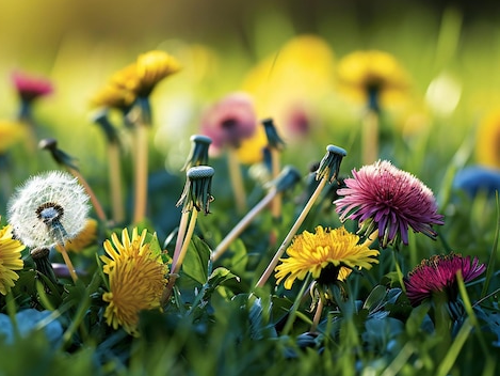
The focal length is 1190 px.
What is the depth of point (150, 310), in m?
0.490
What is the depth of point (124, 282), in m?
0.488
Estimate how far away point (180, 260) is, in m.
0.517
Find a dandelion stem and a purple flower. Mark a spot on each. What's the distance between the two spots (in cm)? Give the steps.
Dandelion stem: pixel (291, 234), depth ~ 51.6 cm
Purple flower: pixel (388, 203), depth ~ 48.8 cm
Difference in the image plane ~ 4.0 cm
Depth difference = 51.6 - 48.8 = 2.8 cm
Total distance = sqrt(difference in the image plane**2 + depth difference**2) = sqrt(4.0**2 + 2.8**2) = 4.9 cm
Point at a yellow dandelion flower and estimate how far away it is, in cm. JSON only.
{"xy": [132, 279], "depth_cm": 48.9}
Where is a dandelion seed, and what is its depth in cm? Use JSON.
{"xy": [48, 209], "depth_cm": 50.7}
